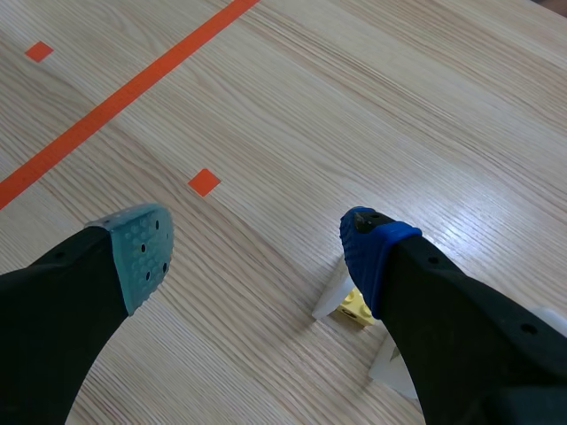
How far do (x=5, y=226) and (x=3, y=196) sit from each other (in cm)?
2.7

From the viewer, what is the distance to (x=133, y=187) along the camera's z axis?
279mm

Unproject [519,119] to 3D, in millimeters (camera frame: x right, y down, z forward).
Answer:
(216, -85, 320)

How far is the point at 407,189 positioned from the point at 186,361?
214 mm

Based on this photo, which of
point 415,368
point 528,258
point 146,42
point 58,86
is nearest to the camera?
point 415,368

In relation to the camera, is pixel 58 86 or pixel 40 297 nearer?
pixel 40 297

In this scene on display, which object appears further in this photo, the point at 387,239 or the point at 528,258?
the point at 528,258

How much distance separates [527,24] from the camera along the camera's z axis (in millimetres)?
367

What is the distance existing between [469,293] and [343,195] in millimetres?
210

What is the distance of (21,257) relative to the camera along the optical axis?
0.254 meters

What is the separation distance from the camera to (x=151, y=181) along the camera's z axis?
0.924ft

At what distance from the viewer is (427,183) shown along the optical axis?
29.2cm

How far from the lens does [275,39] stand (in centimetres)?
34.5

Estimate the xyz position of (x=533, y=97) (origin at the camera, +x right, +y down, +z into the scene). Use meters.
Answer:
(0.237, -0.109, 0.330)

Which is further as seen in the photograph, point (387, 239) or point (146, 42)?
point (146, 42)

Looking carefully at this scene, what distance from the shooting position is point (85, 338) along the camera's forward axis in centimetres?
9.4

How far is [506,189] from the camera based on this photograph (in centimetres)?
29.3

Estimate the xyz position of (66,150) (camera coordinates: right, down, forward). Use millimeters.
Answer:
(-188, -50, 288)

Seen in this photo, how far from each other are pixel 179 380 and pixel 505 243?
265mm

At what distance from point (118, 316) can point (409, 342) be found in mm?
90

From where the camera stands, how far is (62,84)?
31.3 cm

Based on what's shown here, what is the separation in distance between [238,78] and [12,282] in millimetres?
288

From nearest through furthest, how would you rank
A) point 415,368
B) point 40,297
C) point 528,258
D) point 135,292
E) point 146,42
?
1. point 40,297
2. point 415,368
3. point 135,292
4. point 528,258
5. point 146,42
